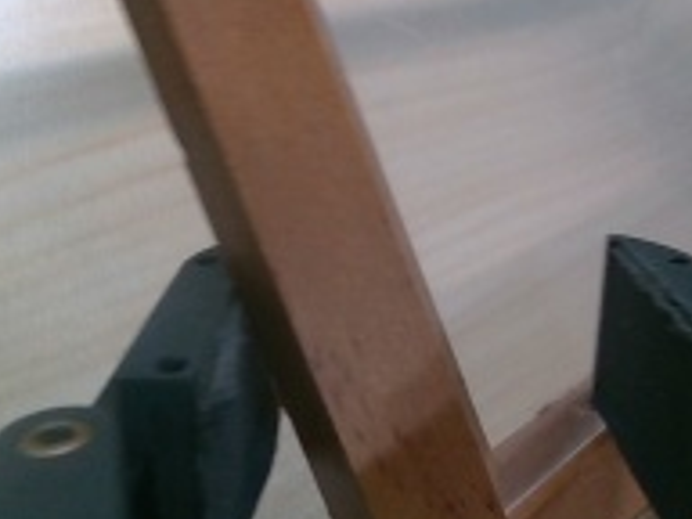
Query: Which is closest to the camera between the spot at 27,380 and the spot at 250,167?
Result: the spot at 250,167
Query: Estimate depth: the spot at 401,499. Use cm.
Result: 7.8 cm
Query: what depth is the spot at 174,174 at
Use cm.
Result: 18.1 cm
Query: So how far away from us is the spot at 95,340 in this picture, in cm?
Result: 14.9 cm
